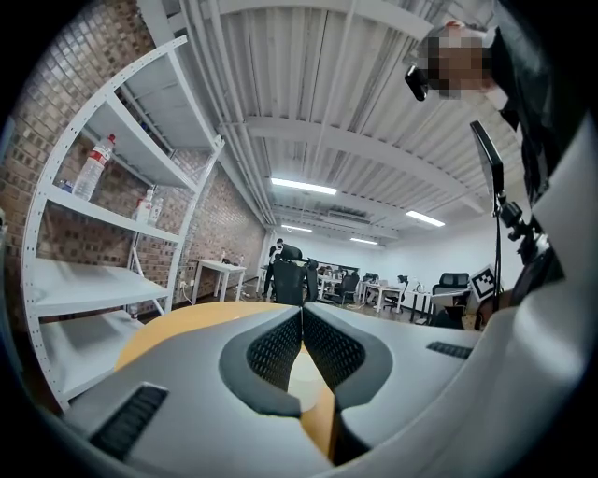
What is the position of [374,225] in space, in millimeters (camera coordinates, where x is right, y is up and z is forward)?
(2368, 464, 4260)

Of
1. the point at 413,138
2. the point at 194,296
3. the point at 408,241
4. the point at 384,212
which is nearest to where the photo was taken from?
the point at 413,138

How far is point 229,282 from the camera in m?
3.01

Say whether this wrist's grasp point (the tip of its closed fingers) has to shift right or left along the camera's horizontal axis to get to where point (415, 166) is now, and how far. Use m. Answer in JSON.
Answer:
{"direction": "right", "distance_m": 1.716}

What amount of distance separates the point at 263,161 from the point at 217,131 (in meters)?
1.11

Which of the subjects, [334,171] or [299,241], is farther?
[299,241]

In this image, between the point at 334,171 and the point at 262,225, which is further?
the point at 262,225

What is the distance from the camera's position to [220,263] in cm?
222.0

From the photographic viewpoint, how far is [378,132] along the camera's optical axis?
1.48 meters

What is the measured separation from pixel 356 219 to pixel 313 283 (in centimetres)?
270.4

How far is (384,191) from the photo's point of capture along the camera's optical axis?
2.73 meters

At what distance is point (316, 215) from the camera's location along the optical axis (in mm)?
4302

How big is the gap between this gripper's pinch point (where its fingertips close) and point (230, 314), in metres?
0.58

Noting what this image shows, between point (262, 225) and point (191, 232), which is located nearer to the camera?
point (191, 232)

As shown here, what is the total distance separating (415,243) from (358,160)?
332.9 cm

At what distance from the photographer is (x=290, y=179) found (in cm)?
213.8

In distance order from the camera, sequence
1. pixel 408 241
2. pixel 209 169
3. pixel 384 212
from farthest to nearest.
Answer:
pixel 408 241 > pixel 384 212 > pixel 209 169

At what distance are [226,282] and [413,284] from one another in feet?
15.08

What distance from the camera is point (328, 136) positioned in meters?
1.59

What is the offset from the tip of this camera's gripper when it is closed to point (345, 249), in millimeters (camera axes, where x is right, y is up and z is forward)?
(1414, -271, 4309)

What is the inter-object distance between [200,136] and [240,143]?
115.7 cm

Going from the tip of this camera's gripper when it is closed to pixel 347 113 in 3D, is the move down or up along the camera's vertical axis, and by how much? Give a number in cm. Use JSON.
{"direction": "up", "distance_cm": 161.9}

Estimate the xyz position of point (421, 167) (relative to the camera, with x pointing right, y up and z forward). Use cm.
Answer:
(186.2, 111.7, 163.8)

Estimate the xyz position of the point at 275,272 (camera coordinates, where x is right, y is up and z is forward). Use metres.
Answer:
(-0.243, -0.305, 1.292)

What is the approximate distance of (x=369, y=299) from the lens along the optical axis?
3.63 metres

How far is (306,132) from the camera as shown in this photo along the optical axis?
1561 millimetres

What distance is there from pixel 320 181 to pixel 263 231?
3.08 m
